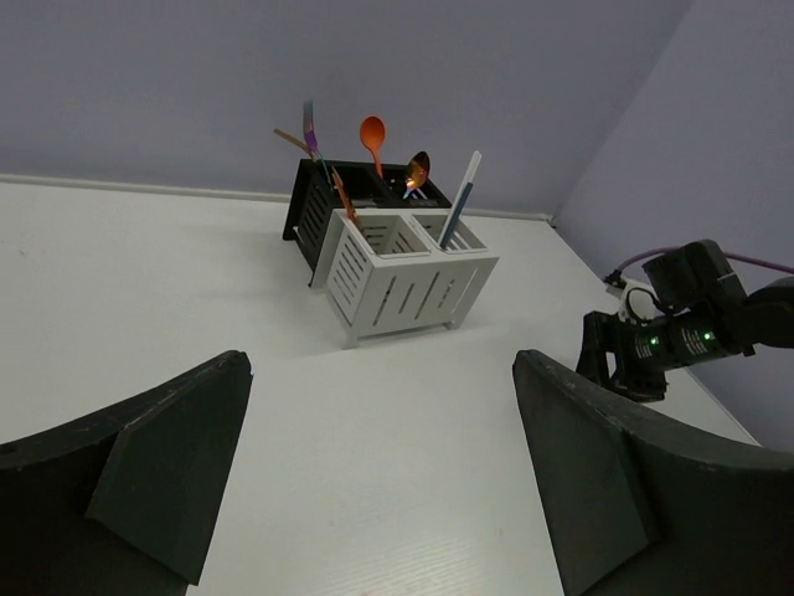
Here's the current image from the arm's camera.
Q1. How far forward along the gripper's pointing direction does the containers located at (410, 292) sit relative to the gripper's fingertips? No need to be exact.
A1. 29 centimeters.

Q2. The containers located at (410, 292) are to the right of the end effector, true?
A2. Yes.

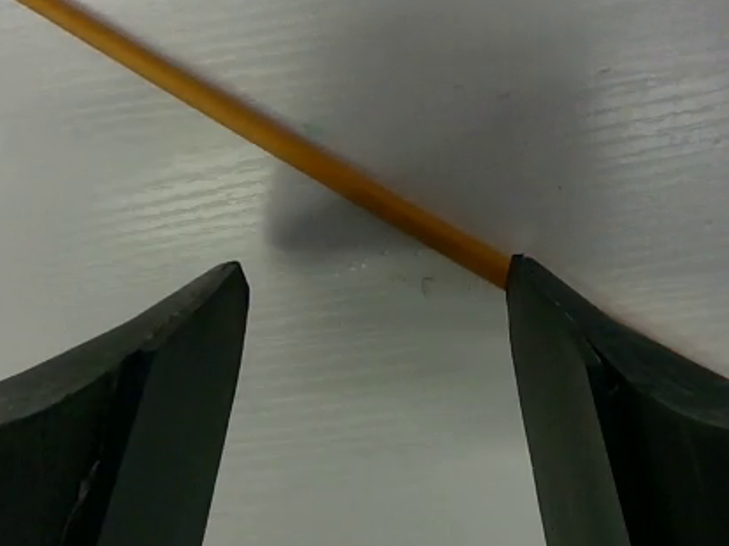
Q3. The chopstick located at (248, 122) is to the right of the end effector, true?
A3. No.

